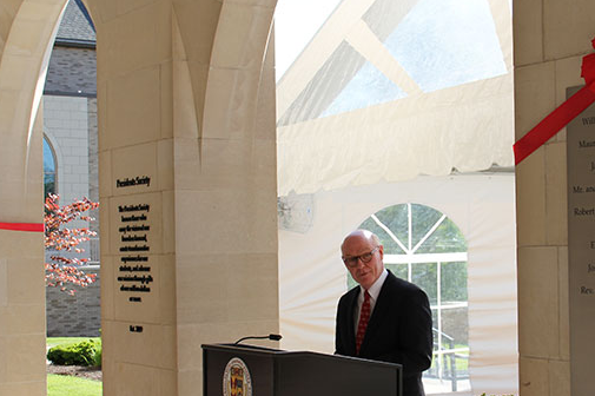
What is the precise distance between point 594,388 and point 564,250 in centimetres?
42

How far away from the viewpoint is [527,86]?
3209 millimetres

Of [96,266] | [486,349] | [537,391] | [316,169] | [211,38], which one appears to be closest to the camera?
[537,391]

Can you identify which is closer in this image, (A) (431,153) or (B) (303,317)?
(A) (431,153)

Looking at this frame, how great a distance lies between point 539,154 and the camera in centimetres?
315

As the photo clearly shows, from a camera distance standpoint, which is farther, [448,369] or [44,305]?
[448,369]

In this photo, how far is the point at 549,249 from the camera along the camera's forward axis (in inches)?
122

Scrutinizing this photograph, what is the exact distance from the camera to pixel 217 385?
3.97m

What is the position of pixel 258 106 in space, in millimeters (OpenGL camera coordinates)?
(-201, 478, -5532)

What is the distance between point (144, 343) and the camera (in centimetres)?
554

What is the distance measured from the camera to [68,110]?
80.5 feet

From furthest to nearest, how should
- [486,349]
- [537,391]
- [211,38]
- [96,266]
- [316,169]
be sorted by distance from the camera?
1. [96,266]
2. [486,349]
3. [316,169]
4. [211,38]
5. [537,391]

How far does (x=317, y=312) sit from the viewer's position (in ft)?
36.7

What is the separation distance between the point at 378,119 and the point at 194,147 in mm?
1461

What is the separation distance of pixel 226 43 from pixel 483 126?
142cm

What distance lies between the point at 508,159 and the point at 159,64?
1.85 meters

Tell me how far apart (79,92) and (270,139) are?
19.6 meters

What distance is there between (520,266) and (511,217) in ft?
22.4

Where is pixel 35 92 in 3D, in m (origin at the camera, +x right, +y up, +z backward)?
(-1.91, 0.77, -7.88)

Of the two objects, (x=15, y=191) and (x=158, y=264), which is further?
(x=15, y=191)

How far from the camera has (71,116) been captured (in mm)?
24559

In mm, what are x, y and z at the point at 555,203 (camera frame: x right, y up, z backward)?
(776, -15, -3090)

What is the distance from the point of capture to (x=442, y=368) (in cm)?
1162
